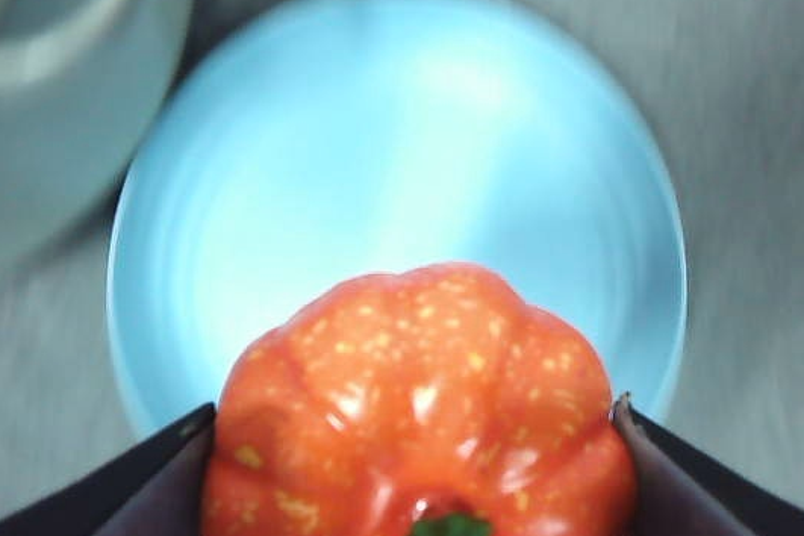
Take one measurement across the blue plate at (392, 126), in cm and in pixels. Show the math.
Actual size ≈ 19.5 cm
Edges: (118, 212), (672, 195)
Size in the image = √((672 - 118)² + (212 - 195)²) = 554 px
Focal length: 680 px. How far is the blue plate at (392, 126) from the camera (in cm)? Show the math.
Distance from the camera = focal length · actual size / size in the image = 680 · 19.5 / 554 = 23.9 cm
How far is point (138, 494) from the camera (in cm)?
9.4
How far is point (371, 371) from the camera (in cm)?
10.3
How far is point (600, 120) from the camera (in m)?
0.247
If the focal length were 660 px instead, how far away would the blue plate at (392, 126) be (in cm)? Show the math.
Distance from the camera = focal length · actual size / size in the image = 660 · 19.5 / 554 = 23.2 cm
